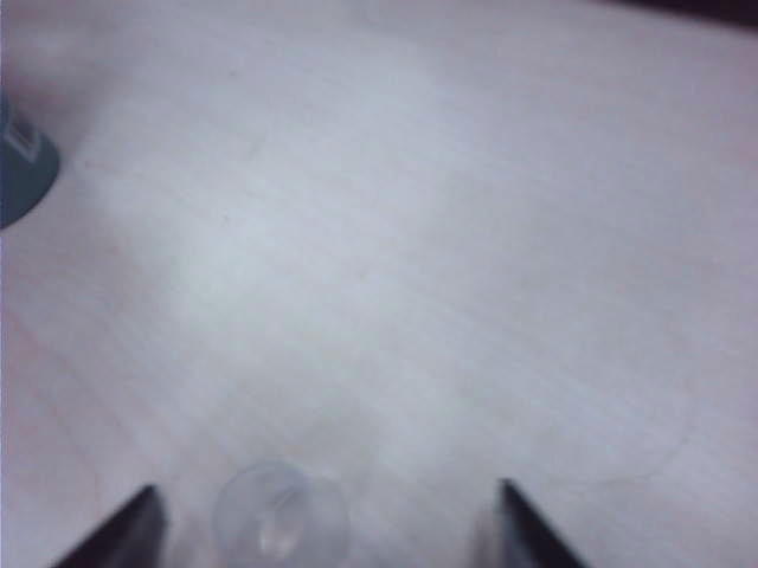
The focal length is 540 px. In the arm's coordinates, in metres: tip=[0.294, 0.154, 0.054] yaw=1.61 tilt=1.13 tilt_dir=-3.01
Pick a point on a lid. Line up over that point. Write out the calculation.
Lid: pixel (281, 525)
Going straight down, the gripper lands at: (370, 521)
Offset right in the picture: about -0.020 m
Offset up in the picture: about -0.001 m
Picture right, in the arm's axes = (cos(yaw), sin(yaw)) = (cos(1.61), sin(1.61)) = (-0.039, 0.999)
Picture up, in the arm's axes = (-sin(yaw), cos(yaw)) = (-0.999, -0.039)
Move = offset right * picture right + offset up * picture up = -0.020 * (-0.039, 0.999) + (-0.001) * (-0.999, -0.039) = (0.002, -0.020) m
Target = tip + move = (0.294, 0.154) + (0.002, -0.020) = (0.296, 0.134) m
Length of the move = sqrt(0.002^2 + (-0.020)^2) = 0.02010 m
Lined up already (within 0.02 m)? 0.02010 >= 0.02, so no
